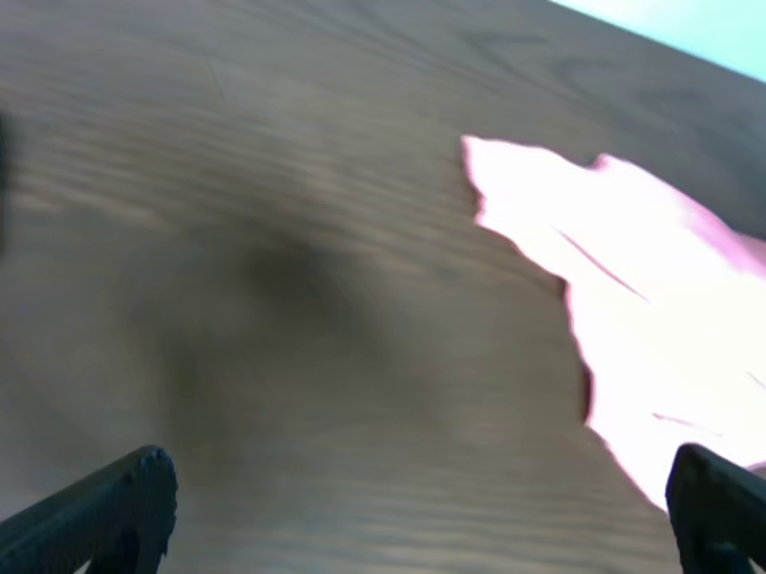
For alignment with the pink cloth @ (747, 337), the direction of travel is right.
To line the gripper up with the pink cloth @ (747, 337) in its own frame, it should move 0.286 metres to the right and 0.159 metres down.
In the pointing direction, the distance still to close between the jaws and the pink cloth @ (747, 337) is 0.307 metres.
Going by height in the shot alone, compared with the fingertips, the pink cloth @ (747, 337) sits higher.
